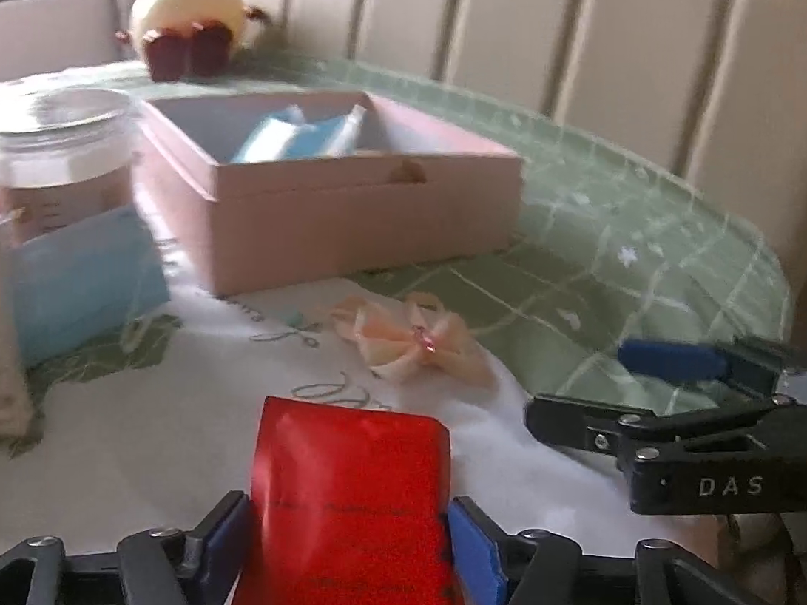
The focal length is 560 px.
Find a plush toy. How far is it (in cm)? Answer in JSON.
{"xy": [190, 28], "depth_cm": 80.4}
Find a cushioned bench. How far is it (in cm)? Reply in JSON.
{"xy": [604, 43], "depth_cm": 53.9}
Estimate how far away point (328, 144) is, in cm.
27.0
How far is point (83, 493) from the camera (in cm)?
15.6
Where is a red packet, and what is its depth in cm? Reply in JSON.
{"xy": [353, 524], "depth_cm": 13.7}
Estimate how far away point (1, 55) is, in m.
1.502
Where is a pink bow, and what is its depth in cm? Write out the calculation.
Location: (408, 339)
Edge pixels: (340, 335), (474, 340)
Span in pixels = √((474 − 340)² + (340 − 335)²) = 134 px
True span ≈ 5.9 cm
Depth = focal length × true span ÷ span in pixels = 560 × 5.9 ÷ 134 = 24.7 cm
